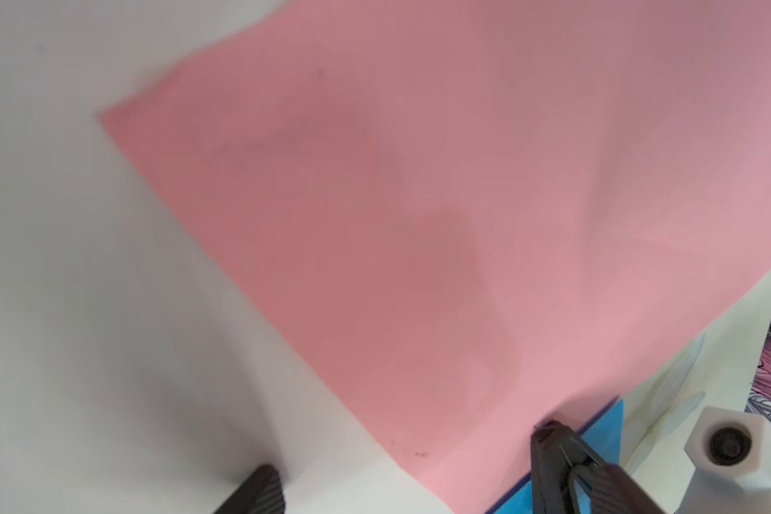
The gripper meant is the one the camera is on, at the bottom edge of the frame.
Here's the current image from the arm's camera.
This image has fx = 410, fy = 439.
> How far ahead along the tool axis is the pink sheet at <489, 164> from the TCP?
0.023 m
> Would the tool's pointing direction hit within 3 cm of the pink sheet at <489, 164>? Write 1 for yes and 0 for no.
0
